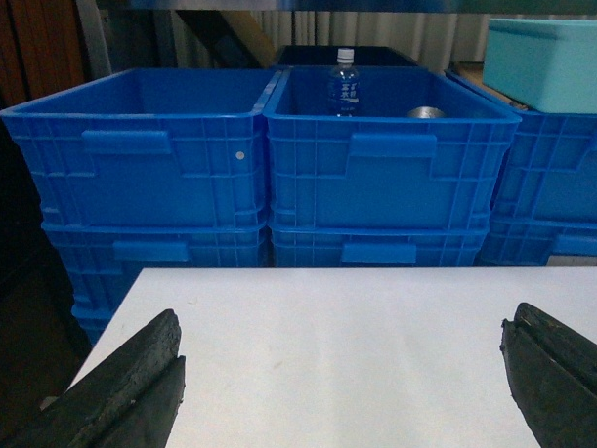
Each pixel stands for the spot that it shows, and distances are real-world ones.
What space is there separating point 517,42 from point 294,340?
0.507 m

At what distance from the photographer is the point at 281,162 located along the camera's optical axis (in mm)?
506

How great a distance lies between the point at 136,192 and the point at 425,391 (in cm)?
41.8

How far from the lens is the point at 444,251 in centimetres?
56.2

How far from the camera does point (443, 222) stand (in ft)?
1.777

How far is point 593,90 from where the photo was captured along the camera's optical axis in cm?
47.7

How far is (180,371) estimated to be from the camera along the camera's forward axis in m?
0.102

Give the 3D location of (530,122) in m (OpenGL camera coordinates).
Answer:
(0.303, 0.133, -0.510)

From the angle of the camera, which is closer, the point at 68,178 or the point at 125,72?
the point at 68,178

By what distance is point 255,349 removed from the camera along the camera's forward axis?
43.0 centimetres

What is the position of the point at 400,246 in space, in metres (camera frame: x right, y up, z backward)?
(0.141, -0.032, -0.547)

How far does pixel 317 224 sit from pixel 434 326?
0.202 m

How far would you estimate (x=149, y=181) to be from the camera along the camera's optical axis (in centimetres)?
51.3

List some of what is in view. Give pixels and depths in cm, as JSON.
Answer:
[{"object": "bottle", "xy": [344, 82], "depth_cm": 75.8}, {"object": "crates", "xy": [391, 168], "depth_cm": 50.3}]

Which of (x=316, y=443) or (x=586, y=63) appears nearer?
(x=316, y=443)

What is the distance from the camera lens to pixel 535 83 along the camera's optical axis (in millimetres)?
502

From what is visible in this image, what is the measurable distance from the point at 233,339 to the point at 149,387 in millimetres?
372

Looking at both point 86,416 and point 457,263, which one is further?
point 457,263
